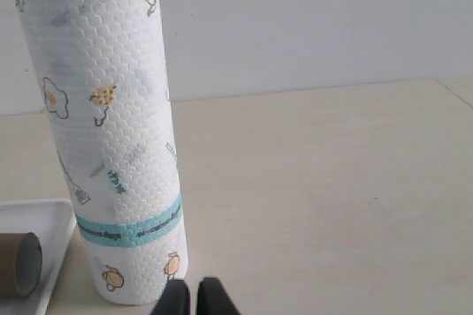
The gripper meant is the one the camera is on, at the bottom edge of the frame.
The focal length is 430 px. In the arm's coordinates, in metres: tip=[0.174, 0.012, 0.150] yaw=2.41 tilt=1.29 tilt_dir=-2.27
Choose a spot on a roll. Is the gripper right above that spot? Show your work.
Roll: at (114, 149)
Spot straight below the gripper: below the image
Error right in the image ≈ -0.053 m
Error up in the image ≈ 0.155 m
Image right, in the arm's axes = (cos(yaw), sin(yaw)) = (cos(2.41), sin(2.41)) = (-0.744, 0.668)
Image up, in the arm's axes = (-sin(yaw), cos(yaw)) = (-0.668, -0.744)
Move = error right × image right + error up × image up = -0.053 × (-0.744, 0.668) + 0.155 × (-0.668, -0.744) = (-0.064, -0.151) m
Goal = tip + move = (0.174, 0.012) + (-0.064, -0.151) = (0.110, -0.139) m
Distance to move = √((-0.064)² + (-0.151)²) = 0.164 m
Lined up (within 0.02 m)? 0.164 ≥ 0.02, so no
